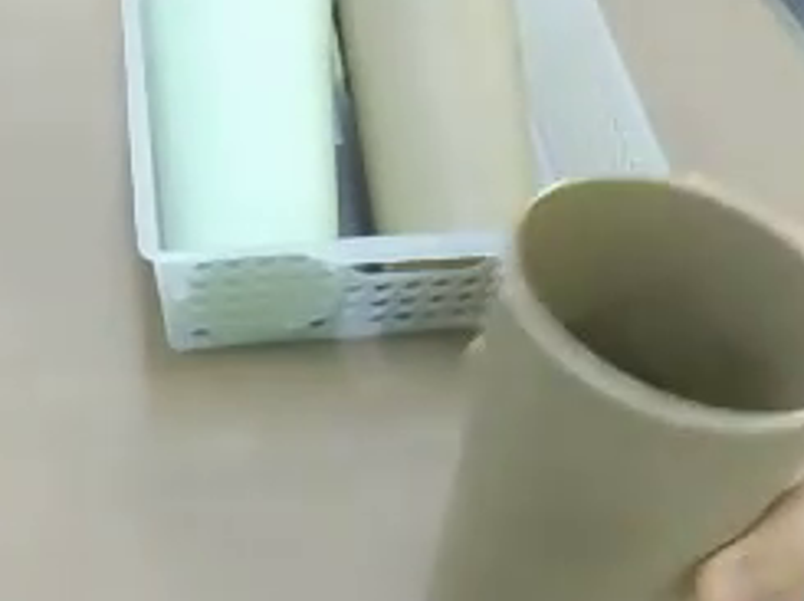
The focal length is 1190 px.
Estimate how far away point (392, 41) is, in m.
0.486
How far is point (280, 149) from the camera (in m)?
0.442
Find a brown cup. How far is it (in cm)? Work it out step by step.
Pixel: (572, 467)
Opposite edges: (468, 429), (747, 527)
Size in pixels = √((747 - 468)² + (527 - 429)²) = 296 px
Physical size ≈ 6.8 cm
Depth = focal length · physical size / size in pixels = 1190 · 6.8 / 296 = 27.3 cm
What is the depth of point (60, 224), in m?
0.517
